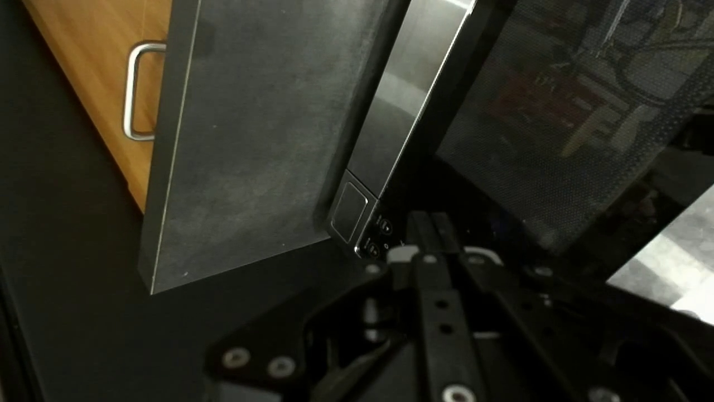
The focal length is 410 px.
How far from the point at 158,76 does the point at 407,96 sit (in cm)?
24.4

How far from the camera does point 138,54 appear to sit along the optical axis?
14.04 inches

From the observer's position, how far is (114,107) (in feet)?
1.712

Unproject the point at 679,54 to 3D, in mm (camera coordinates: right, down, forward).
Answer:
(184, -84, 235)

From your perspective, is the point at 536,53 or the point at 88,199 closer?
the point at 536,53

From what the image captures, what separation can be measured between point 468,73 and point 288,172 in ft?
0.695

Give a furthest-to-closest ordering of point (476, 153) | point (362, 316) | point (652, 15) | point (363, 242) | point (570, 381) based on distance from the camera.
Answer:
point (363, 242)
point (476, 153)
point (652, 15)
point (362, 316)
point (570, 381)

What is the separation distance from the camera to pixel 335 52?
373 mm

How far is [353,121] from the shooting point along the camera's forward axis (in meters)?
0.459

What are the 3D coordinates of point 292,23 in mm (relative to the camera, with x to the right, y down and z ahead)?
(-51, -140, 323)

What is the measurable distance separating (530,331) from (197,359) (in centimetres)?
40.1

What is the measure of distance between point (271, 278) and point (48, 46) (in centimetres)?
63.1

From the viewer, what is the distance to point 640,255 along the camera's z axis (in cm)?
27.1

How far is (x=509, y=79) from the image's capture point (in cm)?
31.2

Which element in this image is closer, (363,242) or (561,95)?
(561,95)

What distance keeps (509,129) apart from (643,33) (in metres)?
0.103

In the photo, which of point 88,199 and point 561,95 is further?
point 88,199

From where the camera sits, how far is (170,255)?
16.20 inches

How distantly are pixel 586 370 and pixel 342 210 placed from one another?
1.374 feet

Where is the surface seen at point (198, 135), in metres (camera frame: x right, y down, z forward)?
(-0.129, -0.053, 0.335)

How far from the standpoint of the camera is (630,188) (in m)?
0.269

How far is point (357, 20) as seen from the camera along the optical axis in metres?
0.366

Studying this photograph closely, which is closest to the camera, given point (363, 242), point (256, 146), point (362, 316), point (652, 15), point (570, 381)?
point (570, 381)
